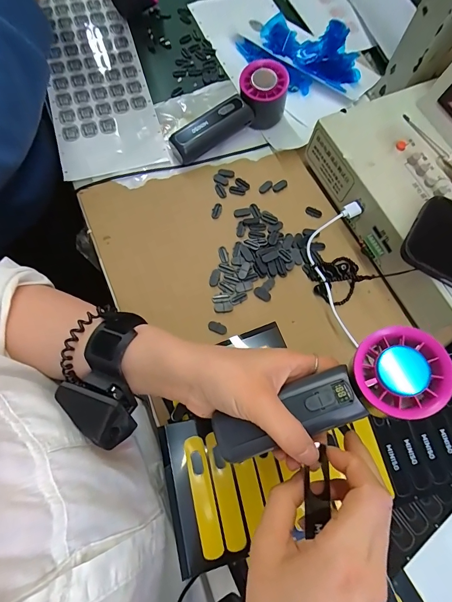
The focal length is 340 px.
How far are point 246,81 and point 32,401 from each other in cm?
40.2

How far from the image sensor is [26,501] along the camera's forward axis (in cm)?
18.2

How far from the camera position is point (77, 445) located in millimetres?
232

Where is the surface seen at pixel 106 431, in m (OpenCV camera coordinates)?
(-0.083, 0.091, 0.237)

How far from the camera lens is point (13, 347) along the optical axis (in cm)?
28.8

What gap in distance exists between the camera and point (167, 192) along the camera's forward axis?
1.305ft

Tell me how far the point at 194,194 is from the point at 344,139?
0.568 ft

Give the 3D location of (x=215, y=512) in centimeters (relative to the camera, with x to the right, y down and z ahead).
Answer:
(-0.9, 17.8, 28.7)

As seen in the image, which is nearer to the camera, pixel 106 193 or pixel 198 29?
pixel 106 193

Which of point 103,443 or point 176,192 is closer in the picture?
point 103,443

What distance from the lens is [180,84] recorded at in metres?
0.466

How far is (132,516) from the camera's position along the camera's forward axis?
0.241 metres

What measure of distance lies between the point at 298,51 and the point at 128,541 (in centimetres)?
56.3

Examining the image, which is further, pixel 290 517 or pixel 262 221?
pixel 262 221

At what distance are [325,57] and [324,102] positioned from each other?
0.050 m

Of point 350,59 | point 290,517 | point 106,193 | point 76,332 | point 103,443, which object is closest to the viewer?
point 290,517

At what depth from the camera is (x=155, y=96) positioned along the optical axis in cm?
45.2

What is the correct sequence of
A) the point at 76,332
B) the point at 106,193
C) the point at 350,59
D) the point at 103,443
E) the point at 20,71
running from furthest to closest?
1. the point at 350,59
2. the point at 106,193
3. the point at 20,71
4. the point at 76,332
5. the point at 103,443

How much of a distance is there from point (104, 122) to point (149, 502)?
0.429 m

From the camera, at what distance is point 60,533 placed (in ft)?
0.637

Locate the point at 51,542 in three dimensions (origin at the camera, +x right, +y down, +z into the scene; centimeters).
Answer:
(-9.7, 13.4, 19.0)

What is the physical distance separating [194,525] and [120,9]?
640 mm

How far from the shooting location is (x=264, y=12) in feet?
1.780
